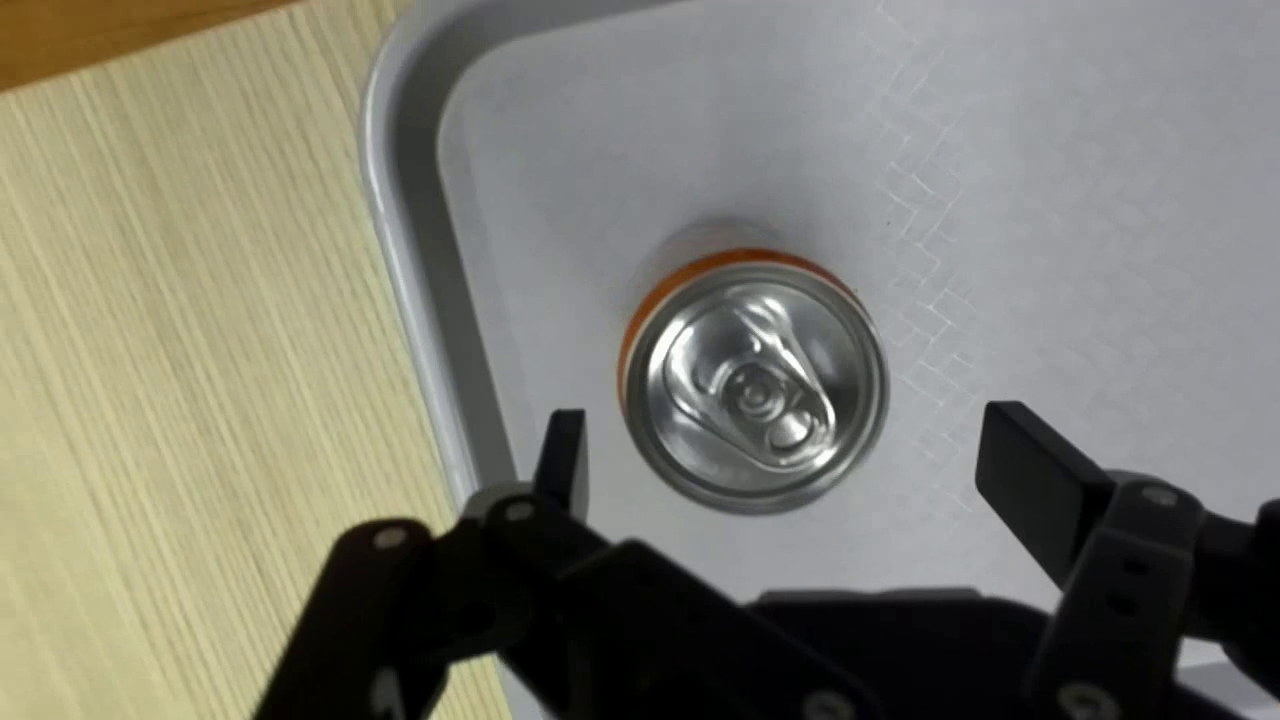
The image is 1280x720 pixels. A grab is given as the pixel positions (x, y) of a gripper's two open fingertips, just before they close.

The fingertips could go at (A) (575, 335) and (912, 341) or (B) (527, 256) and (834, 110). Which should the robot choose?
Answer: A

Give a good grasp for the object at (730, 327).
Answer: [[592, 409], [895, 299]]

